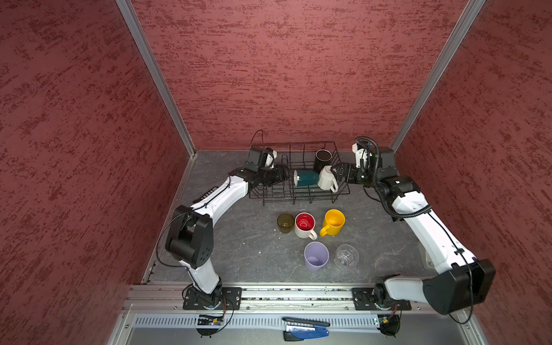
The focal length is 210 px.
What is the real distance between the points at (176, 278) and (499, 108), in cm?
125.7
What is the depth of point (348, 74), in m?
0.913
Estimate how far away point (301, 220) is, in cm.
91.6
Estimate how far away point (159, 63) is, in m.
0.885
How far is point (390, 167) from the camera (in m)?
0.583
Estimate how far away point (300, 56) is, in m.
0.852
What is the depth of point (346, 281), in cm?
79.9
